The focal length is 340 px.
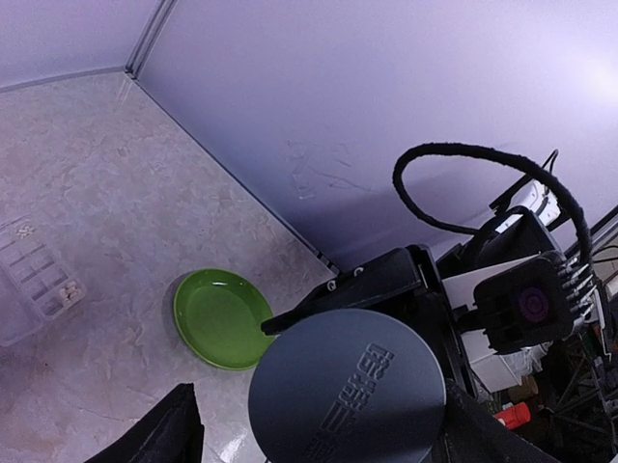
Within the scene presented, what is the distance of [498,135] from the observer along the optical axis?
54.4cm

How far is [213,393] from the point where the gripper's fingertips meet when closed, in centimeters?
33.1

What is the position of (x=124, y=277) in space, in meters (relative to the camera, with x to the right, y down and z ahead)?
(-0.236, 0.057, 0.387)

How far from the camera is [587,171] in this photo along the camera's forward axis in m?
0.500

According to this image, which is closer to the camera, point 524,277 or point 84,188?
point 524,277

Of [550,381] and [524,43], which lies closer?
[524,43]

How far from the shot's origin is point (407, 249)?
16.6cm

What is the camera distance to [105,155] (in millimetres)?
480

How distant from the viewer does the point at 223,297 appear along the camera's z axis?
464 millimetres

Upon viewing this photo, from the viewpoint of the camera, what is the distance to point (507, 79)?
0.495 meters

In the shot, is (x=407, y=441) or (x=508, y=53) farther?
(x=508, y=53)

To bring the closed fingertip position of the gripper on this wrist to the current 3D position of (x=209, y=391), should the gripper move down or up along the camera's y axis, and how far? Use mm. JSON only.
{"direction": "down", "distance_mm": 140}

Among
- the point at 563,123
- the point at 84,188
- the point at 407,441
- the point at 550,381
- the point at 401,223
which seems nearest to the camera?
the point at 407,441

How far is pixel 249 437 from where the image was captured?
1.169 feet

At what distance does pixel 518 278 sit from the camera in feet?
0.396

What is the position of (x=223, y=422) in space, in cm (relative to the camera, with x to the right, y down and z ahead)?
(-10.2, 22.5, 35.0)

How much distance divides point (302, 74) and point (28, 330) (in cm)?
61.3

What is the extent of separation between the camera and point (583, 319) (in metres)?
0.099

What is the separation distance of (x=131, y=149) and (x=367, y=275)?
528mm

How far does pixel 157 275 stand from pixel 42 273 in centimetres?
15.6

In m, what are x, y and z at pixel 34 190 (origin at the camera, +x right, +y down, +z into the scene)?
(-0.376, -0.057, 0.357)

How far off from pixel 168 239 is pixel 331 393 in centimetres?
44.9

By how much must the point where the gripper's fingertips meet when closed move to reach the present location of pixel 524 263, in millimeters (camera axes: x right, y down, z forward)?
(84, -38, 23)

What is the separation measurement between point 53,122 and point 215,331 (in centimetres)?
43.7

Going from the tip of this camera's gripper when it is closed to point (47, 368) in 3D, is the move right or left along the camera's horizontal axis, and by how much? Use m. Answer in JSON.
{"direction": "left", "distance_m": 0.269}

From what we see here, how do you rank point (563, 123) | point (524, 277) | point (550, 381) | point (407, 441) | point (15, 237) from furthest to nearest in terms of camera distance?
point (550, 381), point (563, 123), point (15, 237), point (524, 277), point (407, 441)

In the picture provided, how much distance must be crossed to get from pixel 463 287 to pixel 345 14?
56.8cm
